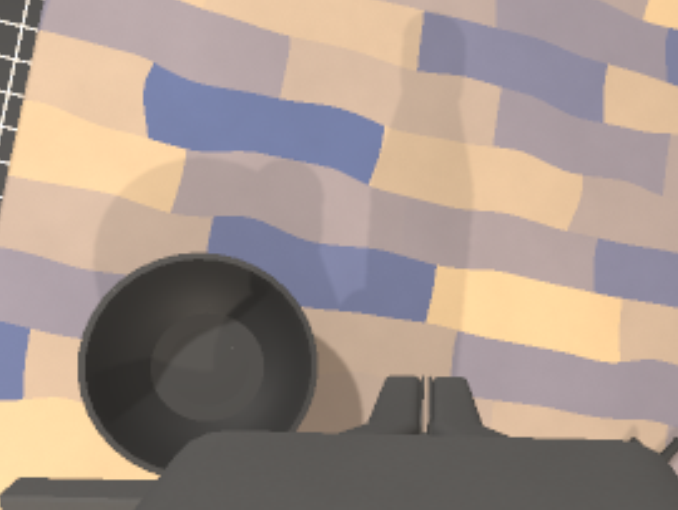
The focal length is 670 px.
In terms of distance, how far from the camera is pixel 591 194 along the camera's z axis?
39.2cm

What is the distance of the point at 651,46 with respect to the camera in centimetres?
41.4

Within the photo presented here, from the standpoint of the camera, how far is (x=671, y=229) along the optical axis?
394 mm

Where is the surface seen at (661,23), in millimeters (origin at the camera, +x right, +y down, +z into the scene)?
(203, -145, 418)

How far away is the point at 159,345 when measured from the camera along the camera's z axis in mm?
344

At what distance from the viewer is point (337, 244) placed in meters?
0.37

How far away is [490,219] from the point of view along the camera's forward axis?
0.38 m

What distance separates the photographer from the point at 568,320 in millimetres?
376

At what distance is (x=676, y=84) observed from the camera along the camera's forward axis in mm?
412

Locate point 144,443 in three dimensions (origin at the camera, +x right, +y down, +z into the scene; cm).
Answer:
(-8.9, 8.8, 31.5)

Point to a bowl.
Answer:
(194,358)
